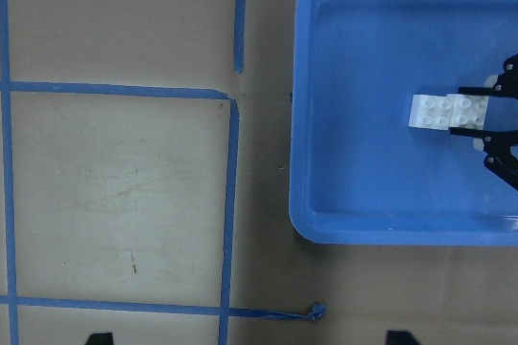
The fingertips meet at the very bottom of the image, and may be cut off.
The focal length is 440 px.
the blocks distance along gripper axis: 28.5 cm.
the tray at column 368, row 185 left-right relation to gripper: Right.
the blocks L/R of the gripper: Right.
approach-axis distance from fingertips to the tray: 31.2 cm.
